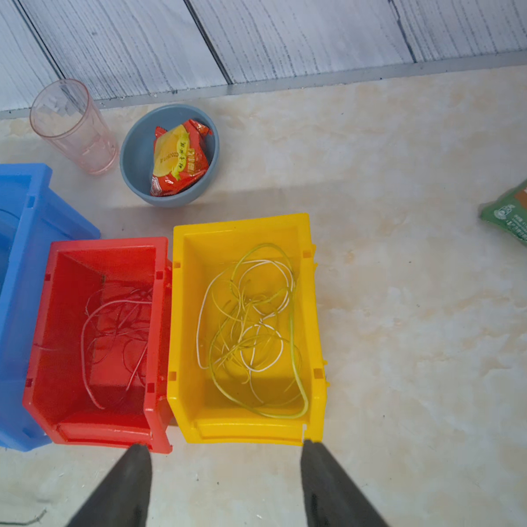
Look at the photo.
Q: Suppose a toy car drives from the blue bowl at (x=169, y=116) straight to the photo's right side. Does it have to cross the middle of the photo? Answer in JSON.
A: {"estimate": "yes"}
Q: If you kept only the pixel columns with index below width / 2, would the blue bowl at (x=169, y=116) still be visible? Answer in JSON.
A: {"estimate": "yes"}
